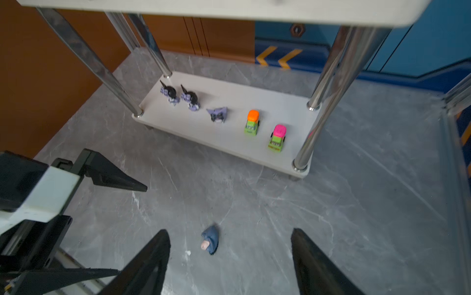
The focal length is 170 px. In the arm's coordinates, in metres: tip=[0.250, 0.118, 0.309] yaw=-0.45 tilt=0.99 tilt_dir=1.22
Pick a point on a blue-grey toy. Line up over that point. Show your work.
Blue-grey toy: pixel (210, 235)
Where the gripper would land: (252, 244)
Error right in the image ≈ -0.087 m
Error up in the image ≈ 0.015 m
Image right, in the arm's axes = (cos(yaw), sin(yaw)) = (cos(-0.45), sin(-0.45)) = (0.900, -0.435)
Image up, in the arm's axes = (-sin(yaw), cos(yaw)) = (0.435, 0.900)
Move = error right · image right + error up · image up = -0.087 · (0.900, -0.435) + 0.015 · (0.435, 0.900) = (-0.072, 0.051) m
Target = tip + move = (0.250, 0.118) + (-0.072, 0.051) = (0.178, 0.169) m
Length of the move = √((-0.072)² + 0.051²) = 0.088 m
Lined up already (within 0.02 m)? 0.088 ≥ 0.02, so no
